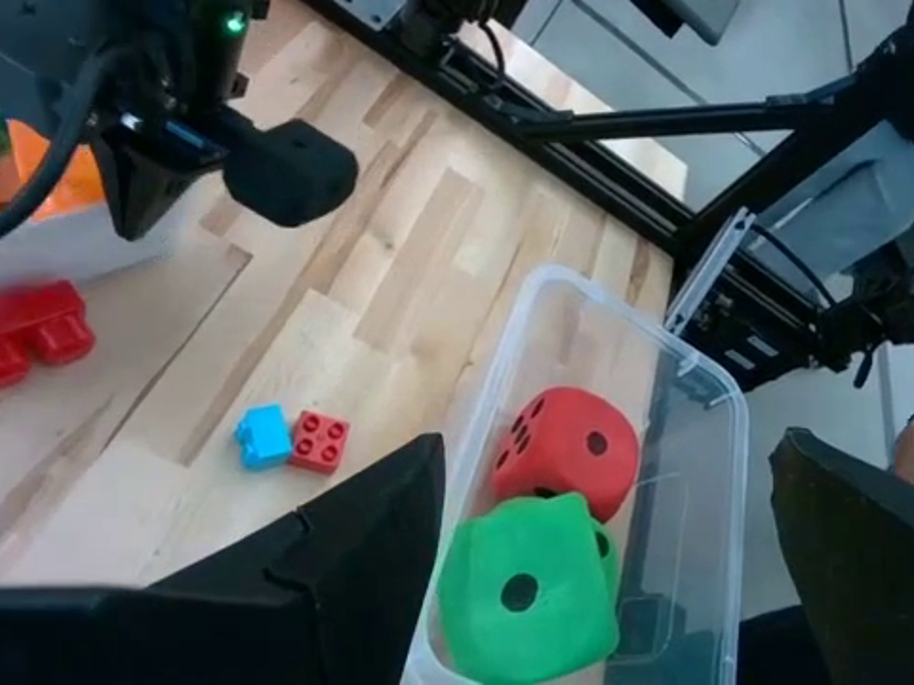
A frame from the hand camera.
Relative to my fingers, the red block at (318, 436) is on my left.
The distance from the camera to the blue block at (263, 434) is 0.37 meters.
From the lens, the green die at (526, 588) is about 0.29 meters away.
